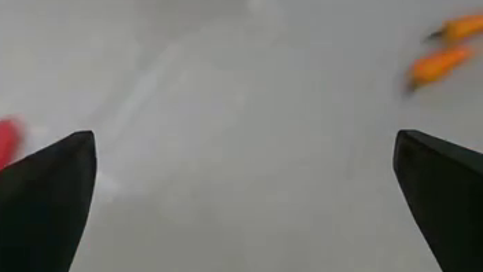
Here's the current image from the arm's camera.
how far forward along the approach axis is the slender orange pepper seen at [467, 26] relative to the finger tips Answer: approx. 18.1 cm
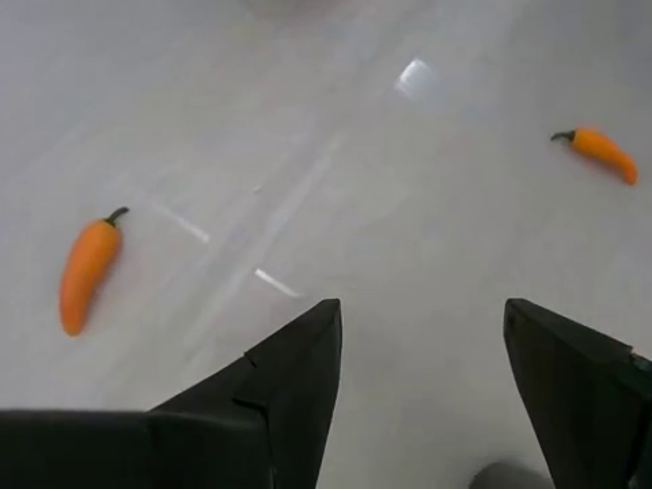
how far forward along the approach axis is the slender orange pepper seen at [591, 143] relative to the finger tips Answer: approx. 18.6 cm
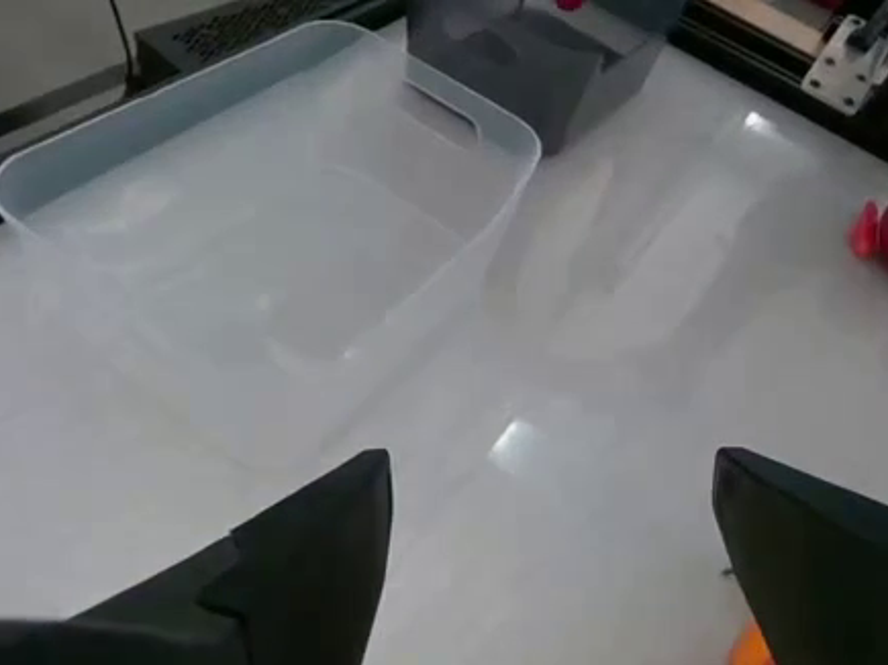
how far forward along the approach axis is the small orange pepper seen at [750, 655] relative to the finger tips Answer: approx. 11.5 cm
